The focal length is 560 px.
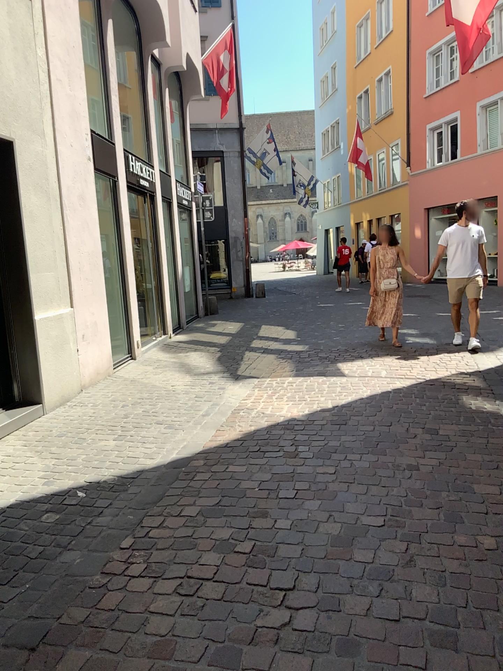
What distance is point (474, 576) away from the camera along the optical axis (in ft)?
7.44

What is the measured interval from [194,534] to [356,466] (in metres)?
1.16

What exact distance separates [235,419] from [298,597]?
2.78 meters

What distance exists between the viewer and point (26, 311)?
4969 millimetres

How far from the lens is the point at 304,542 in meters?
2.56

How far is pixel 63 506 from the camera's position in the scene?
3117 millimetres

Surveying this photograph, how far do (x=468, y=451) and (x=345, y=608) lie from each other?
6.06 feet

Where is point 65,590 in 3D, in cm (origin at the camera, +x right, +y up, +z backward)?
(-79, -108, -237)

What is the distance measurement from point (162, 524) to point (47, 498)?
0.79 metres

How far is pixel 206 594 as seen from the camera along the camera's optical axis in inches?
87.8

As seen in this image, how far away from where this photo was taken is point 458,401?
4723 millimetres

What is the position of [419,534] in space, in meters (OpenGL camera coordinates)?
(0.77, -0.93, -2.59)

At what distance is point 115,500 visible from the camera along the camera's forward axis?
318 centimetres

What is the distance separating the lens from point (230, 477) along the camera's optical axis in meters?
3.38

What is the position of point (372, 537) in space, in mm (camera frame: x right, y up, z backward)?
(550, -938, -2580)

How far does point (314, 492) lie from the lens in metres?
3.08
